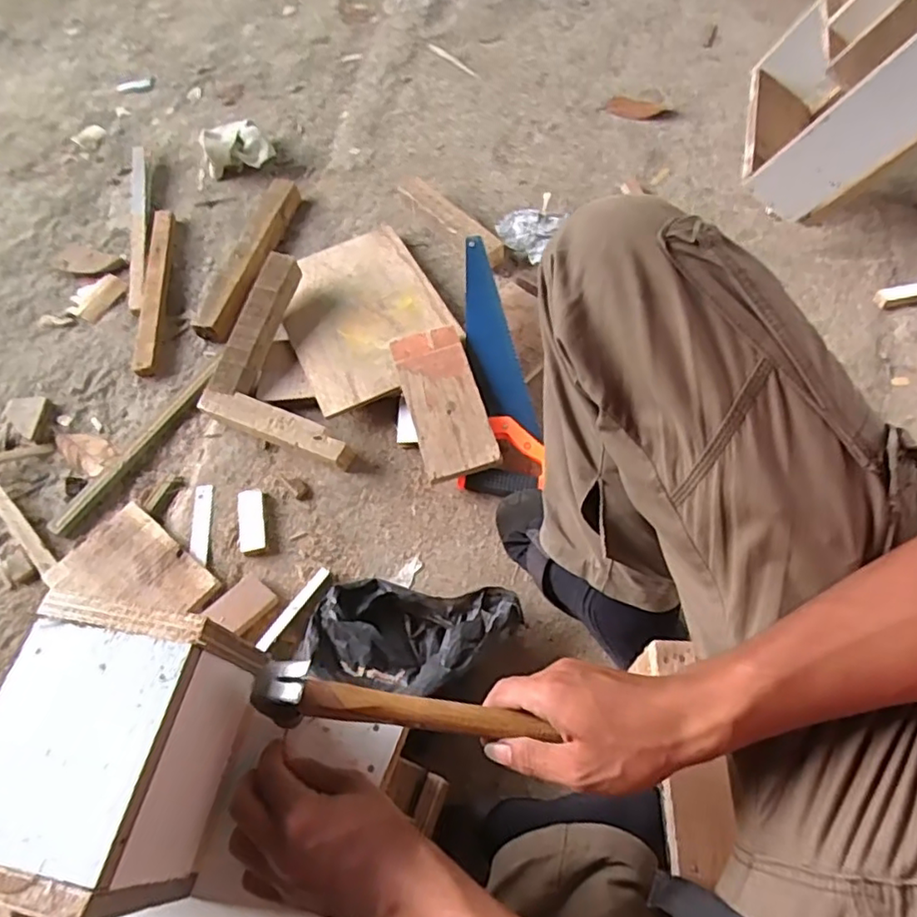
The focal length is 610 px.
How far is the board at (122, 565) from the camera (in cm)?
78.4
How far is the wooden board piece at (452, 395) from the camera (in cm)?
84.6
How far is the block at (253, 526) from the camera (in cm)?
82.2
